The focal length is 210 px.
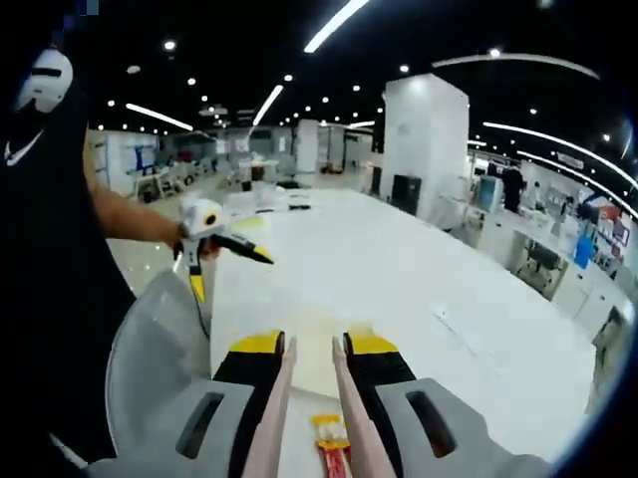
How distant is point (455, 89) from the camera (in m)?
2.104

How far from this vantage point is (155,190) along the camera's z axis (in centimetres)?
444.3

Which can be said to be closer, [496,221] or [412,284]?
[412,284]

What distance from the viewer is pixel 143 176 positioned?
4228 millimetres

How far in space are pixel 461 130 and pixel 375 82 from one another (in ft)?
6.142

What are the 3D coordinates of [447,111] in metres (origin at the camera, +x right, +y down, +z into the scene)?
(1.927, -1.911, 2.220)

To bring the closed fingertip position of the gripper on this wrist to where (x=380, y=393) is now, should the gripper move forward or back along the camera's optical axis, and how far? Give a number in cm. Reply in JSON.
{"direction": "back", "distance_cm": 7.2}

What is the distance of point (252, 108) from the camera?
16.010 feet

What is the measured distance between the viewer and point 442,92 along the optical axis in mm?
2087

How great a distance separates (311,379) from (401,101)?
3.648m

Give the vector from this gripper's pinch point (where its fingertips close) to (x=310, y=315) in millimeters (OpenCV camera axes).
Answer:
(-25, 133, 386)

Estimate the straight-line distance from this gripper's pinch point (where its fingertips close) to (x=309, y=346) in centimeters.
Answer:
33.9

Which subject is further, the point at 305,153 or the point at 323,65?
the point at 305,153

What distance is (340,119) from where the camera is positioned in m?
5.395

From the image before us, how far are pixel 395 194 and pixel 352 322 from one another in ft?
9.245

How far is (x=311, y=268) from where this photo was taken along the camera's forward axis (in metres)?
0.720

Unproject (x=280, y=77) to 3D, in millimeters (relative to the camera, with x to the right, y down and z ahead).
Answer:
(-679, -3169, 3143)

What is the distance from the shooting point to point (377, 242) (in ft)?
3.082

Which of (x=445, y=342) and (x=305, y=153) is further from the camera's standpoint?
(x=305, y=153)

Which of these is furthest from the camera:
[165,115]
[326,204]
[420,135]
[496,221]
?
[165,115]

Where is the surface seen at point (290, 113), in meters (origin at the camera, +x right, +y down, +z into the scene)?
(-0.751, -3.821, 5.453)

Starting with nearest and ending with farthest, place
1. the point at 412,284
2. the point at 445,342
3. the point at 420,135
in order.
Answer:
the point at 445,342 < the point at 412,284 < the point at 420,135

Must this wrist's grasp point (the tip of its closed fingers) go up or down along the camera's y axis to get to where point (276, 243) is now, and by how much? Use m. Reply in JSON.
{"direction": "up", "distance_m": 0.045}

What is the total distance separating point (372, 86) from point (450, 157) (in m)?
2.209

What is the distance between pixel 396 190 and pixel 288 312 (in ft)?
9.275

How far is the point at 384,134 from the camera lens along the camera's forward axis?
3193 millimetres

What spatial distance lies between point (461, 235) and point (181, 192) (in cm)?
662.6
